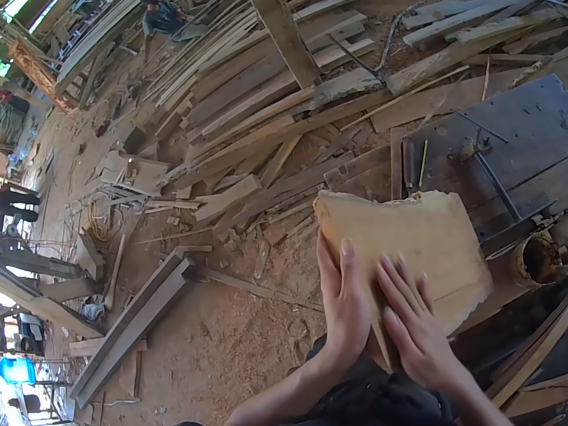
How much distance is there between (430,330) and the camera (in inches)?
12.78

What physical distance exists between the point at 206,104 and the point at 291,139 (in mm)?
809

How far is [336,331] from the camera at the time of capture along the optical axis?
327 mm

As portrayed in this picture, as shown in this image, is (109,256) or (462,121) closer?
(462,121)

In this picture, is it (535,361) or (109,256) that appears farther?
(109,256)

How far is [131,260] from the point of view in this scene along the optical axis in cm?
222.0

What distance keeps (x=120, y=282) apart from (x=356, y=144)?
2.086 meters

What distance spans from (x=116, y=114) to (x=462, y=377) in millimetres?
3915

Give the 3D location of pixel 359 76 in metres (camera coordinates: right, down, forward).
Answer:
(0.442, -0.867, 1.745)

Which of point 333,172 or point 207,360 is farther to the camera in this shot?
point 207,360

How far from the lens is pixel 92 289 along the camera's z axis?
7.465ft

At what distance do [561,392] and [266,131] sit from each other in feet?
6.252

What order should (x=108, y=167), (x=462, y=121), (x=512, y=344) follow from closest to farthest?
(x=512, y=344), (x=462, y=121), (x=108, y=167)

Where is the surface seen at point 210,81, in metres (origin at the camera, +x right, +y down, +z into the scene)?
(-0.627, -1.077, 2.305)

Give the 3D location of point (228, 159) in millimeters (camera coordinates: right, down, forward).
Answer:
(-370, -353, 1993)

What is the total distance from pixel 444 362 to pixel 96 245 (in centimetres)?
288.6

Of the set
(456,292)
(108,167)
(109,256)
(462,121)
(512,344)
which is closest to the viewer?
(456,292)

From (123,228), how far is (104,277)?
17.62 inches

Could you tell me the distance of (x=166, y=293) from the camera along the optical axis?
1.863m

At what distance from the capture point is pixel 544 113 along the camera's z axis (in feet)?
2.120

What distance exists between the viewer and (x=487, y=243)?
0.617m

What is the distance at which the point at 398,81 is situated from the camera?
1.668 m

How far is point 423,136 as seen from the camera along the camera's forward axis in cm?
77.9
